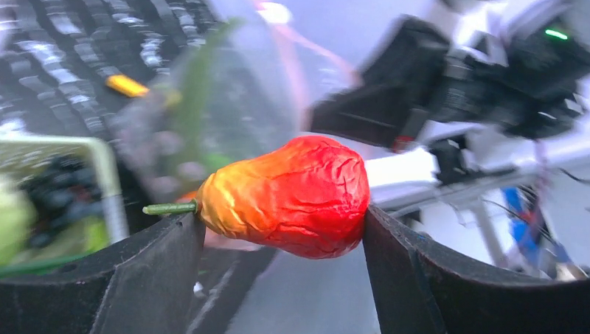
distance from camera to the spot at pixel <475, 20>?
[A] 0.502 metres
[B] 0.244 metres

[B]

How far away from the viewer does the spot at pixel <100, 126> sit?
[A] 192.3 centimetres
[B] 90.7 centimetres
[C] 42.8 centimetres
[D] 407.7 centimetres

[C]

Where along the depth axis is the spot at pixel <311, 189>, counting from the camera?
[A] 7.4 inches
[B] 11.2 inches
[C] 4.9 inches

[C]

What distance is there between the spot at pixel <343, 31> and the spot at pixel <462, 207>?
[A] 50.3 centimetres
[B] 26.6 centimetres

[A]

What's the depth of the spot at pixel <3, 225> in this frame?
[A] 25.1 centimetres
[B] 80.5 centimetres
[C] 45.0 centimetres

[A]

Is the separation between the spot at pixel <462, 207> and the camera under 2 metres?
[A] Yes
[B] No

[A]

